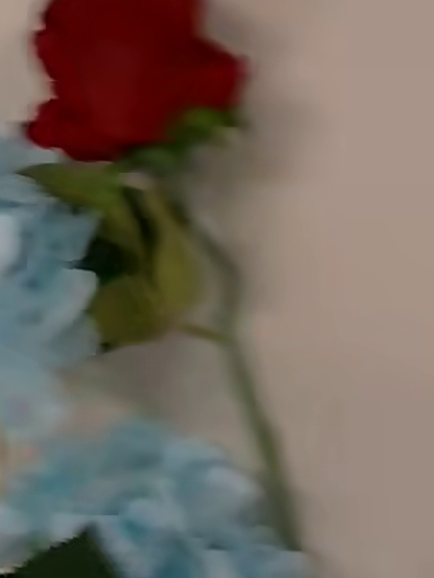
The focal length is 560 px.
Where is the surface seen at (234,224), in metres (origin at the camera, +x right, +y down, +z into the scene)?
(0.008, -0.029, 0.253)

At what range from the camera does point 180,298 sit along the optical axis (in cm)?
24.0

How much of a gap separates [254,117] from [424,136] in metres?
0.07

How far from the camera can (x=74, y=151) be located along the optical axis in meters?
0.23

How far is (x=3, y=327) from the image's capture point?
0.24m

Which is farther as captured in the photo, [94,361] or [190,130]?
[94,361]

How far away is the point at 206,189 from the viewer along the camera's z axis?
10.15 inches

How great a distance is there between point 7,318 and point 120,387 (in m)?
0.09

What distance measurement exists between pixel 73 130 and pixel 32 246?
5.2cm

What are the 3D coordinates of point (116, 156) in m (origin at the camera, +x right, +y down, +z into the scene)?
(-0.040, -0.053, 0.225)

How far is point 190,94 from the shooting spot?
0.20m

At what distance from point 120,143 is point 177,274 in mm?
58

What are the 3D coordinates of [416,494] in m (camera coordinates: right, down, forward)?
(0.082, 0.085, 0.227)

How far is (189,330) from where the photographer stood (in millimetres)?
260

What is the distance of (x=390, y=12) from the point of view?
0.678 feet

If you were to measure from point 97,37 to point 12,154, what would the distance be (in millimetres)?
74

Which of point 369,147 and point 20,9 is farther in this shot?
point 20,9

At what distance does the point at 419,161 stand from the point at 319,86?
5.0 centimetres

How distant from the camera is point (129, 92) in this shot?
0.20 meters

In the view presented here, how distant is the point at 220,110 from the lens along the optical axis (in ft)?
0.68
